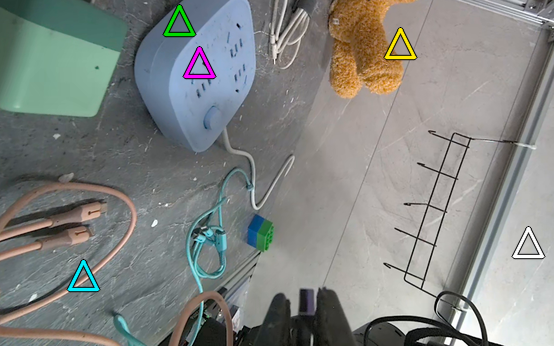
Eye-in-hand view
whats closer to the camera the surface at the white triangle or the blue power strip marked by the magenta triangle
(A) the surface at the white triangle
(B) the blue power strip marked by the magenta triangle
B
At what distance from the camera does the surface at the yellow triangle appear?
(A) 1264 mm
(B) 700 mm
B
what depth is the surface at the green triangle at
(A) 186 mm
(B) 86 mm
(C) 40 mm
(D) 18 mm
A
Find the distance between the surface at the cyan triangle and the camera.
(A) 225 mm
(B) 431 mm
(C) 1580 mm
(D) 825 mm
A
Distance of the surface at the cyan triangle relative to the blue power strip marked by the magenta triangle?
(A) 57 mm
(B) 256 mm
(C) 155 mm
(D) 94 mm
C
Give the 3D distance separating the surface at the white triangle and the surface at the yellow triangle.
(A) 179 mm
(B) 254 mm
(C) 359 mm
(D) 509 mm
D
